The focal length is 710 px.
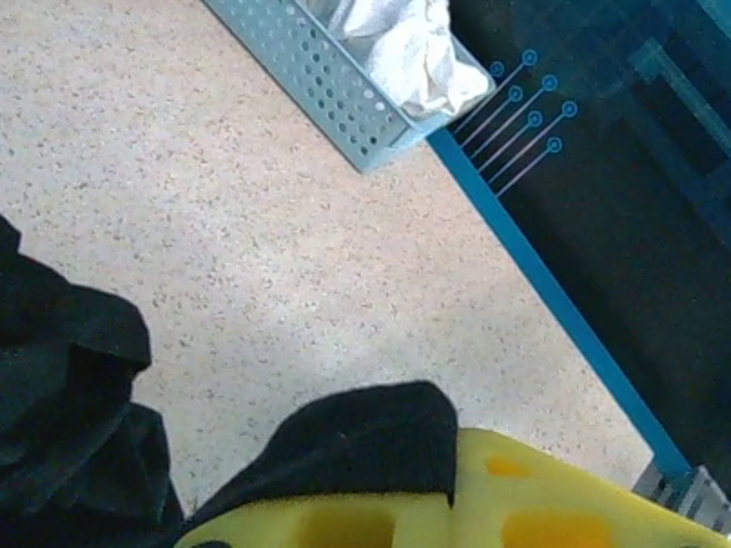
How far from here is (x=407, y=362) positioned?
0.572 meters

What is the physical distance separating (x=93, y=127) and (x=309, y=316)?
206mm

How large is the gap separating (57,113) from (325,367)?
25.9 cm

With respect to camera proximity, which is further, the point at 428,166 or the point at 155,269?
the point at 428,166

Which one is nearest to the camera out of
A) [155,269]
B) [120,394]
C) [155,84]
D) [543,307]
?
[120,394]

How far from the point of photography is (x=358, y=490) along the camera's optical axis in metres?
0.076

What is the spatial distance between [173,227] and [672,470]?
0.551 m

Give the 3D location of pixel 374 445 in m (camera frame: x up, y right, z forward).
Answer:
(-0.020, 0.001, 0.086)

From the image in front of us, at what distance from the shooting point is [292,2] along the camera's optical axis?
61.9 centimetres

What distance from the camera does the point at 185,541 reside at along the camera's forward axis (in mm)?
68

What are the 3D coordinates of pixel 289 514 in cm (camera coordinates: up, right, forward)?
(-2.3, -0.7, 7.2)

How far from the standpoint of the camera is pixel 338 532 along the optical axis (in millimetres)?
74

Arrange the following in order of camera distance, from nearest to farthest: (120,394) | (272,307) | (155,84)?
(120,394), (272,307), (155,84)

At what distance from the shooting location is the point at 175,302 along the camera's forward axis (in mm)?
480

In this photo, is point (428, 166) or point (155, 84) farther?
point (428, 166)

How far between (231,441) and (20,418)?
5.52 inches

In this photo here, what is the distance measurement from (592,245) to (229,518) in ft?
2.389

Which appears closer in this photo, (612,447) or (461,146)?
(612,447)

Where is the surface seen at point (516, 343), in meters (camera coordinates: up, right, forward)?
(-0.066, 0.143, 0.667)

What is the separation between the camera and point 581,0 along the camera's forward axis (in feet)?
2.263

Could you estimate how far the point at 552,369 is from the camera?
0.675 metres

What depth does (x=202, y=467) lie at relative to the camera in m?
0.430

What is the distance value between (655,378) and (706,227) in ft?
0.573
